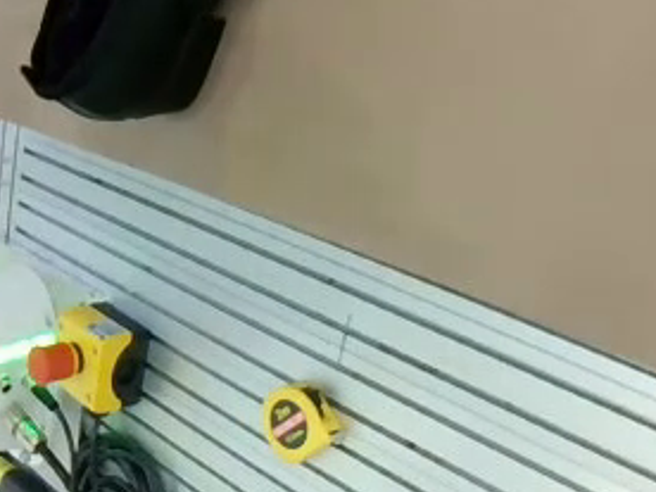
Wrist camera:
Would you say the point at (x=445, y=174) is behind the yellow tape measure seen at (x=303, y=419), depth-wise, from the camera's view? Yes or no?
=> No.
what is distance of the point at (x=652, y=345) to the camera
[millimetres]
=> I'd say 353 mm.
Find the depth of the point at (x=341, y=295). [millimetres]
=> Looks like 638 mm.
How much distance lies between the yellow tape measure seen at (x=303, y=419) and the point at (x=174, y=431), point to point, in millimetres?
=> About 180 mm apart.
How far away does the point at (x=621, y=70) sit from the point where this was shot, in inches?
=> Roughly 13.8 in.
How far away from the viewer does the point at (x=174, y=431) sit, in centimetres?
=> Depth: 77.6 cm.
